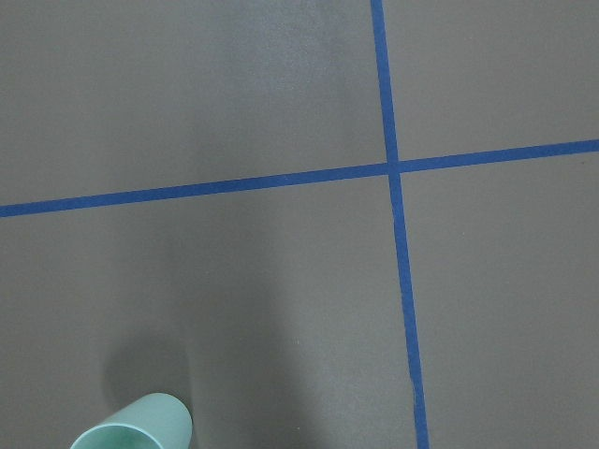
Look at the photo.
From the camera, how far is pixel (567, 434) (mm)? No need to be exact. 366
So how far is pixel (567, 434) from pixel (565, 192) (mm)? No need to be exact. 207
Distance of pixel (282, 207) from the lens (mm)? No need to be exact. 374
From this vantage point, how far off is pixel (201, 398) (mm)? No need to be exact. 374
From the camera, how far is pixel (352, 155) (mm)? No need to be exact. 373
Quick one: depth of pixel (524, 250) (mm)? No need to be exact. 368
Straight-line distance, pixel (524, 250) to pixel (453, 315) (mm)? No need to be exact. 83
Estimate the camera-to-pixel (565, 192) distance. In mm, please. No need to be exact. 367
